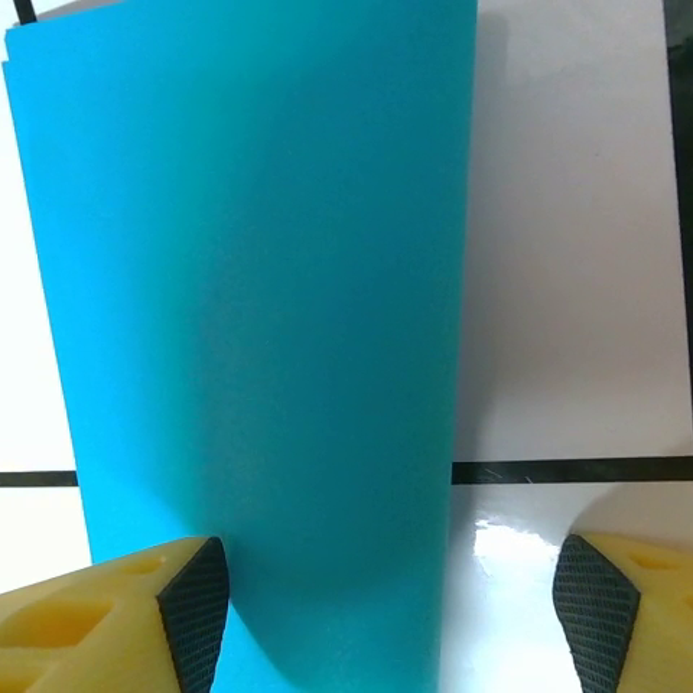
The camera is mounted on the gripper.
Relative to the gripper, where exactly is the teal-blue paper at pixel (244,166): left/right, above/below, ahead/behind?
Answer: 0.022m to the left, then 0.060m up, then 0.018m forward
